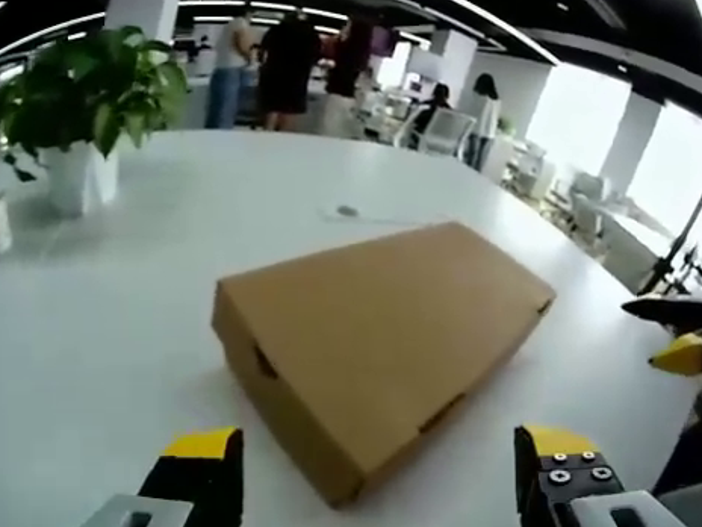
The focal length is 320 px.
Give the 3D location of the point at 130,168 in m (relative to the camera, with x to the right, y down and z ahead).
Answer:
(-0.485, -0.216, 0.560)

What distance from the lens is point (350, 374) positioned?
16.6 centimetres

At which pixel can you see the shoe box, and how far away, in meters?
[380,329], 0.200 meters

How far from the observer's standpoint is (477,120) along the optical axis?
3120mm

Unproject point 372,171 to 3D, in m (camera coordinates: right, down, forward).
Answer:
(0.052, -0.231, 0.786)

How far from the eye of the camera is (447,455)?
21.7 centimetres

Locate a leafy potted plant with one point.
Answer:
(76, 102)

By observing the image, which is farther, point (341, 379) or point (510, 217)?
point (510, 217)

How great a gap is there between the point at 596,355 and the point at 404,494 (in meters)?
0.375

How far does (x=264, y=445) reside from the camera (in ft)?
0.655

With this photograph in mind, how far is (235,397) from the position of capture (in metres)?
0.228

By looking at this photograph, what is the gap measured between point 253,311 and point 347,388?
0.075 m

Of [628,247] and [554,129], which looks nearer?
[628,247]

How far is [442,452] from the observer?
22.0 cm

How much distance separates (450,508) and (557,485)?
0.170 meters

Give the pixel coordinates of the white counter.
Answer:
[53, 339]

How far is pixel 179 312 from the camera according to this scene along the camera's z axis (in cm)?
28.6

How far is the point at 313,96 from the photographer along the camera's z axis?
2739 millimetres

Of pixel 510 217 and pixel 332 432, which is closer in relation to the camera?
pixel 332 432

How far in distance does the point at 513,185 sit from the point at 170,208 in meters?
4.919
